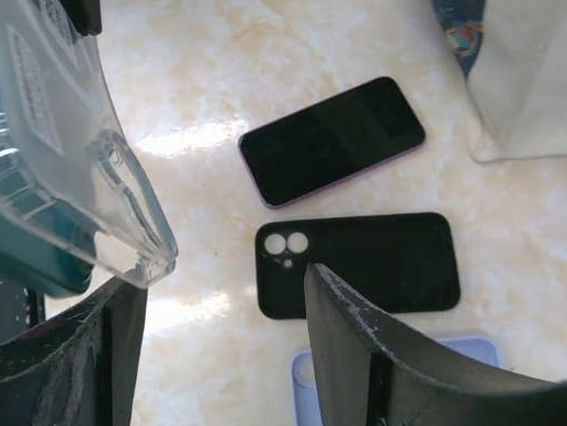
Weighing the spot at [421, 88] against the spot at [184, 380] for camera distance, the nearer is the spot at [184, 380].
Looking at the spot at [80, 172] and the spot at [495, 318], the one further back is the spot at [495, 318].
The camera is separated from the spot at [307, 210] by 39 centimeters.
